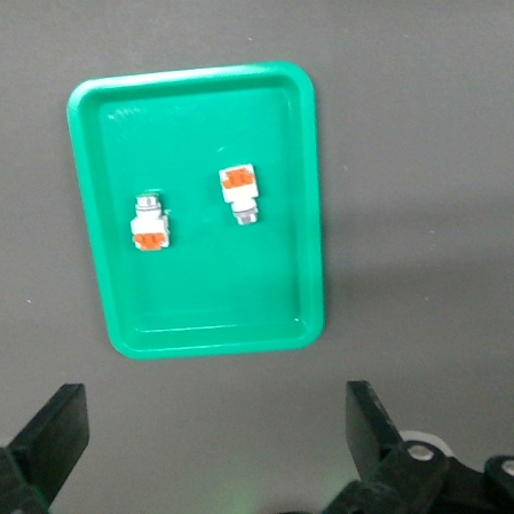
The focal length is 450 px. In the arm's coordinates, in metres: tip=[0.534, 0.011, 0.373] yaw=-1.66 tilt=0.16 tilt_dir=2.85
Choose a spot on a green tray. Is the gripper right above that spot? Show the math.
Green tray: pixel (208, 297)
Going straight down, the gripper lands at: (246, 223)
Error right in the picture: about -0.050 m
Error up in the picture: about -0.098 m
Picture right, in the arm's axes = (cos(yaw), sin(yaw)) = (cos(-1.66), sin(-1.66)) = (-0.089, -0.996)
Picture up, in the arm's axes = (-sin(yaw), cos(yaw)) = (0.996, -0.089)
Move = error right * picture right + error up * picture up = -0.050 * (-0.089, -0.996) + (-0.098) * (0.996, -0.089) = (-0.093, 0.059) m
New position = tip + move = (0.534, 0.011) + (-0.093, 0.059) = (0.441, 0.070) m
Distance to move = sqrt((-0.093)^2 + 0.059^2) = 0.110 m
Lined up (within 0.02 m)? 0.110 >= 0.02, so no
